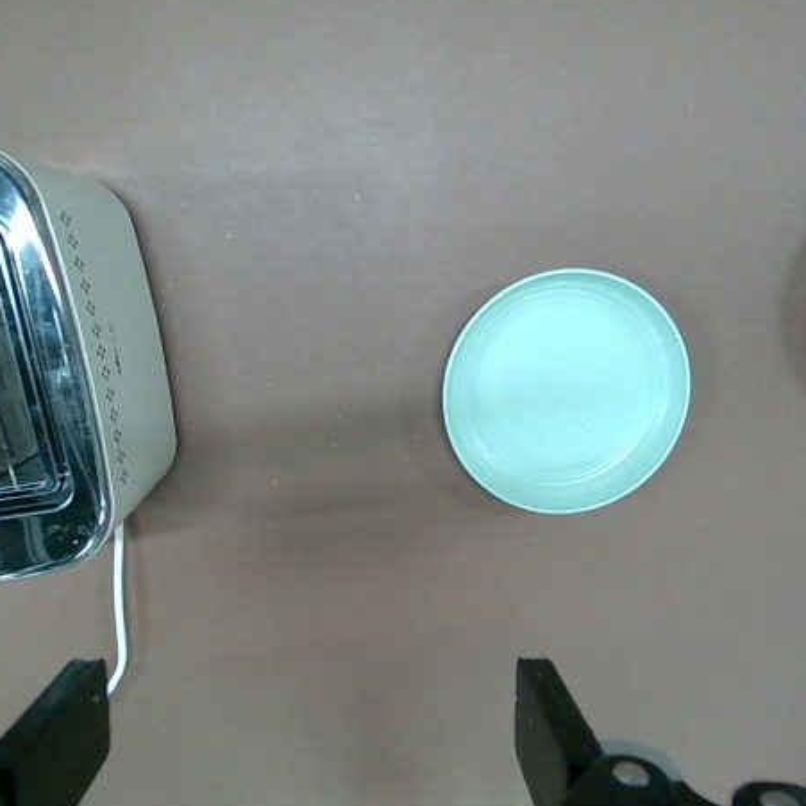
To push the toaster out of the shot without it ever being centred, should the camera turn right or left? -> Right.
Is a rightward sweep from the image centre the one that risks meeting the toaster? -> No.
